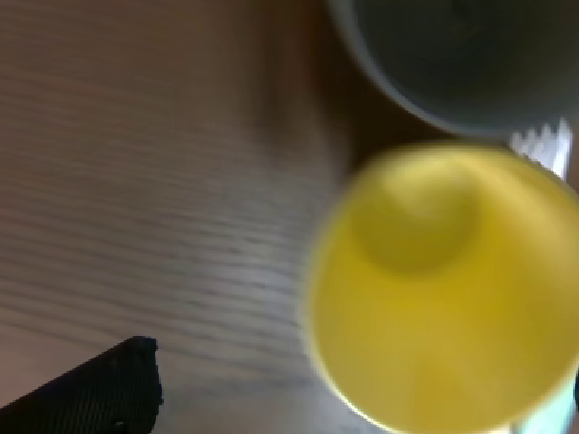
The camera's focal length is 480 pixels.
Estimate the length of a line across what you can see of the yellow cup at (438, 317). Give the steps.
Real span: about 7.7 cm
Edges: (384, 427), (519, 158)
Span in pixels = sqrt((519 - 384)^2 + (427 - 158)^2) = 301 px
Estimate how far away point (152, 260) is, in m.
0.196
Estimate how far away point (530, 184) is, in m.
0.128
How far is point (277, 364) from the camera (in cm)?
21.0
